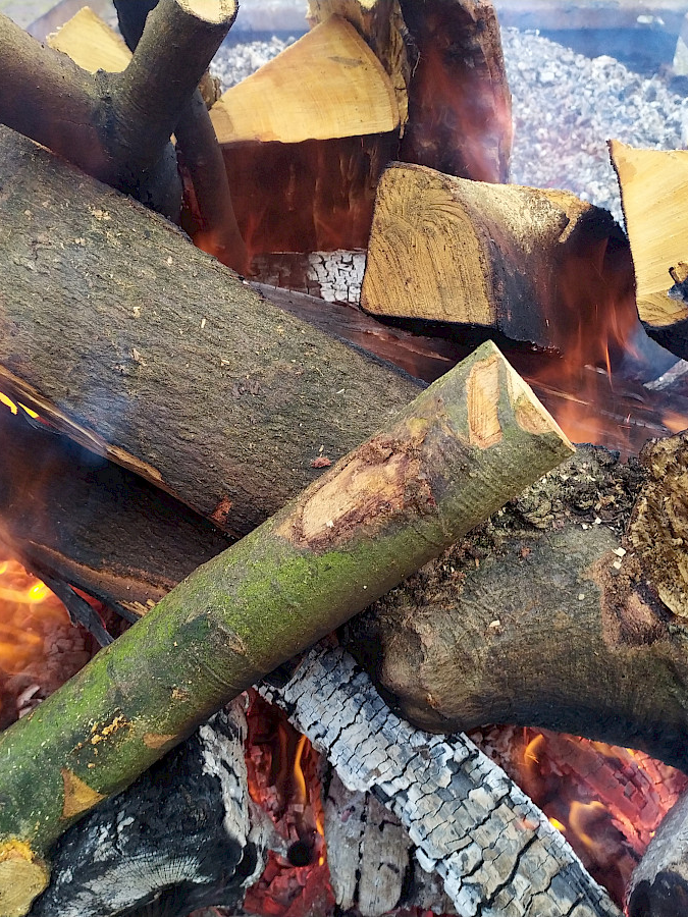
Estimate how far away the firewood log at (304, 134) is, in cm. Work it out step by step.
Edges: (333, 16), (333, 250)
Physical size ~ 23.1 cm
Apparent size = 250 - 16 = 234 px
Focal length ~ 890 px
Distance = focal length * physical size / apparent size = 890 * 23.1 / 234 = 87.9 cm
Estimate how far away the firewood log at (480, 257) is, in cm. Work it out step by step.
Edges: (368, 240), (634, 288)
Physical size ~ 19.6 cm
Apparent size = sqrt((634 - 368)**2 + (288 - 240)**2) = 270 px
Distance = focal length * physical size / apparent size = 890 * 19.6 / 270 = 64.6 cm
